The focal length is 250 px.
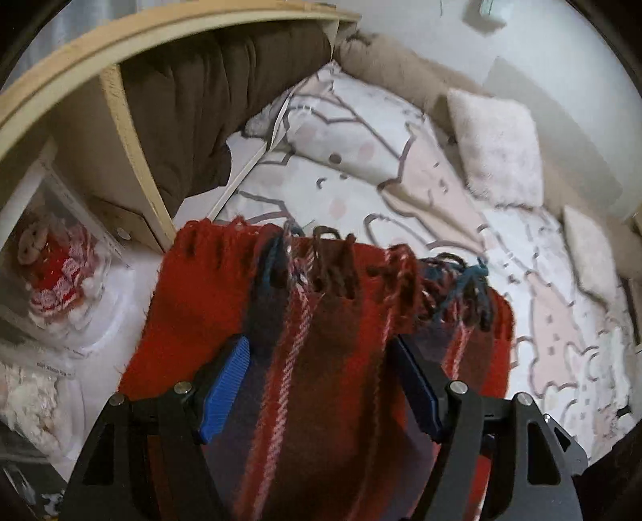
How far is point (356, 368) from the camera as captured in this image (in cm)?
10.3

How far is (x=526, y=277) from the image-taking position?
44.3 cm

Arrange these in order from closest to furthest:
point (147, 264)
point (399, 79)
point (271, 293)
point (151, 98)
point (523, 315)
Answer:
point (271, 293) < point (151, 98) < point (147, 264) < point (523, 315) < point (399, 79)

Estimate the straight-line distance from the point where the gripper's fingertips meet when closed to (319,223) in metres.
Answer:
0.278

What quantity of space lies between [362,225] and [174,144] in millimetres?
308

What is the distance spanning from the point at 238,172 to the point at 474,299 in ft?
1.231

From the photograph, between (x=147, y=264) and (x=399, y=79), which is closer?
(x=147, y=264)

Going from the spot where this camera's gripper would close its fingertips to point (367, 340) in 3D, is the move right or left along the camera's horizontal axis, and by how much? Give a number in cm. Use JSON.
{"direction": "right", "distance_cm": 2.3}

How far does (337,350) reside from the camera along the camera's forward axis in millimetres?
105

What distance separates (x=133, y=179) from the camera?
0.519 ft

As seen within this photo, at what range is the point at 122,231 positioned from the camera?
234mm

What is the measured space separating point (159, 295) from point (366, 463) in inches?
5.03

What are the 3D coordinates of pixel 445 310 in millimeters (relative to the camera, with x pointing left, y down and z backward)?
(-68, 20, -117)

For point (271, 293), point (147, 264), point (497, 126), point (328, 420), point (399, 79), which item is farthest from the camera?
point (399, 79)

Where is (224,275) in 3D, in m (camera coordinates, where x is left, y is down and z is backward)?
(0.045, 0.001, -0.114)

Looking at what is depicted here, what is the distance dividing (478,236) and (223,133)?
53.8 centimetres

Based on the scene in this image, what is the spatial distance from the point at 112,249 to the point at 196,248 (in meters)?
0.208

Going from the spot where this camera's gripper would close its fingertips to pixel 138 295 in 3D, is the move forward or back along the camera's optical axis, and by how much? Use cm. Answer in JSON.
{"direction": "forward", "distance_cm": 11.8}

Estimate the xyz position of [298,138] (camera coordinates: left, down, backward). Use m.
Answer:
(0.036, -0.249, -0.405)

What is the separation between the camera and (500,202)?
0.529 meters

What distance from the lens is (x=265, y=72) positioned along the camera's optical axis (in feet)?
0.991

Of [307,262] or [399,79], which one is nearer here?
[307,262]

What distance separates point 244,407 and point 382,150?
46.4 centimetres

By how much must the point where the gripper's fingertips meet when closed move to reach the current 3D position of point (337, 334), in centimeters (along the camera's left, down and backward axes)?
(-0.9, -0.8, 2.3)

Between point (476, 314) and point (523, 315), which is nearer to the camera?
point (476, 314)

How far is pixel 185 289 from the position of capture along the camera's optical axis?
0.109m

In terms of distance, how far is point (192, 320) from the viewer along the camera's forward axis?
0.339 feet
